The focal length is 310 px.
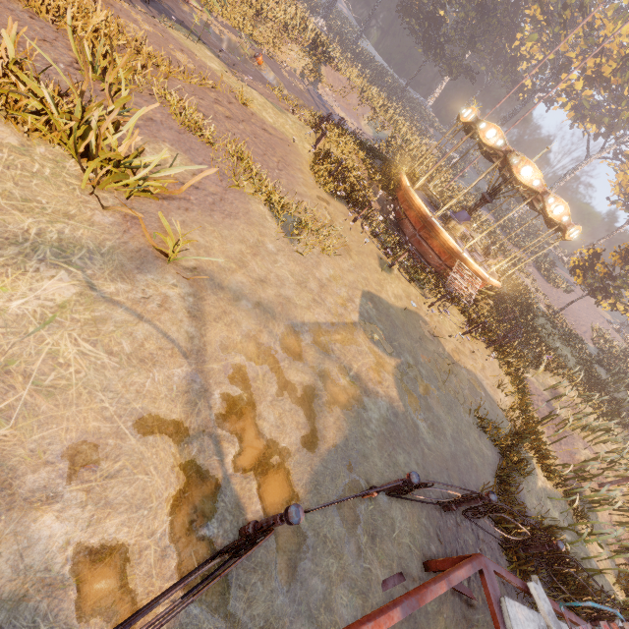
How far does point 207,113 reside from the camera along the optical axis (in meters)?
8.21

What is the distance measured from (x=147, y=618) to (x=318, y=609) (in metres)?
1.76

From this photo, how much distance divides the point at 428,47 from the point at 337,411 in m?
54.3

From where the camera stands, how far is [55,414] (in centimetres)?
281

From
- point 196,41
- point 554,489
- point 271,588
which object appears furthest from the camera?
point 196,41

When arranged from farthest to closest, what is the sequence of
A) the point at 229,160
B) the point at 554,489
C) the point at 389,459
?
the point at 554,489, the point at 229,160, the point at 389,459

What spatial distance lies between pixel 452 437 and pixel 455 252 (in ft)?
30.7

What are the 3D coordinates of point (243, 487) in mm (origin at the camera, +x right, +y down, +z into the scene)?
(-807, 1964, 3561)

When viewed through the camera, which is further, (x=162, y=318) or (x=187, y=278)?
(x=187, y=278)

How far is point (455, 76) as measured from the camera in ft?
148

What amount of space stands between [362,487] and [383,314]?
4.71 m

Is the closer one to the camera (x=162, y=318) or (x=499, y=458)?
(x=162, y=318)

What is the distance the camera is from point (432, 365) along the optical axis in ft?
28.3

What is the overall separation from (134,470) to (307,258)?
536 cm

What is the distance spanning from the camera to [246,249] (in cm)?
605

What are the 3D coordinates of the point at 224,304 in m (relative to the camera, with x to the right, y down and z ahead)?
(-1.40, -0.16, 4.89)

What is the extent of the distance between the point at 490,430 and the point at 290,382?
264 inches

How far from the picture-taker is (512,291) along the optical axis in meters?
21.5

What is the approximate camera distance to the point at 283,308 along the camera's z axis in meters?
5.79

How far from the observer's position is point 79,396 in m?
2.98

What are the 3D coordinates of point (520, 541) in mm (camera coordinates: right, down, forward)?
(3764, 4142, 5750)

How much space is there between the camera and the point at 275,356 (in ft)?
16.7

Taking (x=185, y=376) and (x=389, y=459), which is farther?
(x=389, y=459)
